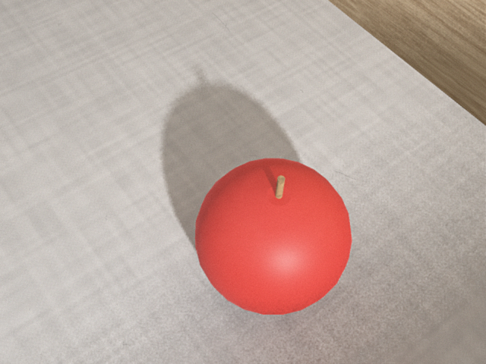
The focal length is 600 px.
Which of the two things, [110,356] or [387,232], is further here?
[387,232]

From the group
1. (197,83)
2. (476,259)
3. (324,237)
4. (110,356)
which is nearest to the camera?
(324,237)

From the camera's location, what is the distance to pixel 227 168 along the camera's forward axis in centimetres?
28.3

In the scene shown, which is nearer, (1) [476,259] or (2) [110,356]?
(2) [110,356]

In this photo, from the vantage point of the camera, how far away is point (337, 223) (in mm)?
212

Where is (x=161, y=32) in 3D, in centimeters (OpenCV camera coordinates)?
(-4.6, -8.3, 33.5)

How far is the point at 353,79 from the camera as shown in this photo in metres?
0.320

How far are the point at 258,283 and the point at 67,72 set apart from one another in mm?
173

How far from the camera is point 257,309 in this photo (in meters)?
0.217

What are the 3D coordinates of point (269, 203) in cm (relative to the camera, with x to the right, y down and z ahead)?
(0.9, 0.7, 20.6)

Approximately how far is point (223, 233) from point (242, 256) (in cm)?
1.1

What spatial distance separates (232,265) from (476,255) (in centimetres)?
11.8

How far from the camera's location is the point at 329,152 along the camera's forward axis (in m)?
0.290

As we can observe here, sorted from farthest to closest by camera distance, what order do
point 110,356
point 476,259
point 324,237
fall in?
point 476,259 → point 110,356 → point 324,237

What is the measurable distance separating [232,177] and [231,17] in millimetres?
156

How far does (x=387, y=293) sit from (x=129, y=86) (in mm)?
165

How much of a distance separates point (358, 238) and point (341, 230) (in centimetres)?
5.3

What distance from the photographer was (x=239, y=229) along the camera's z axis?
0.673 feet

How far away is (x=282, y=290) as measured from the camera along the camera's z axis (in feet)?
0.677

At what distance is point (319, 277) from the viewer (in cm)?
20.8

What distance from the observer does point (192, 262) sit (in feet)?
0.833

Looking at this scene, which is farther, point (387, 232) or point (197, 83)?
point (197, 83)

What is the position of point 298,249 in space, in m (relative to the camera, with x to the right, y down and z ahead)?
(0.019, 0.023, 0.202)
